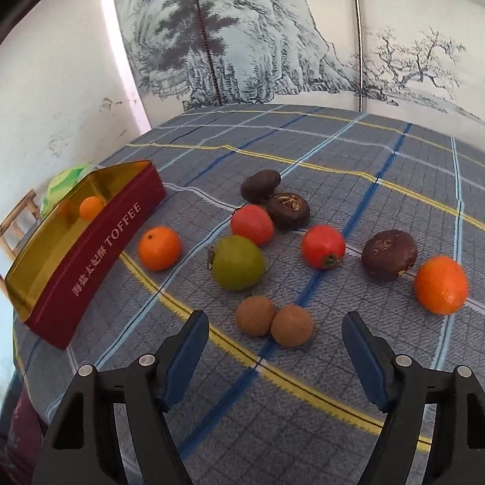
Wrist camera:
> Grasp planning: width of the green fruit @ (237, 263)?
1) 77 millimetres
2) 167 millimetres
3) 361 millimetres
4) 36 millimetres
4)
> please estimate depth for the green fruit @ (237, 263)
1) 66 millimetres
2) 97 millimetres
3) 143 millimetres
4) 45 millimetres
3)
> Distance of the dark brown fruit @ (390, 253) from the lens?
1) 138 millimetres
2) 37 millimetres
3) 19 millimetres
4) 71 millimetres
1)
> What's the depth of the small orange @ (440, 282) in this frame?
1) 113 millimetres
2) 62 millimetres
1)
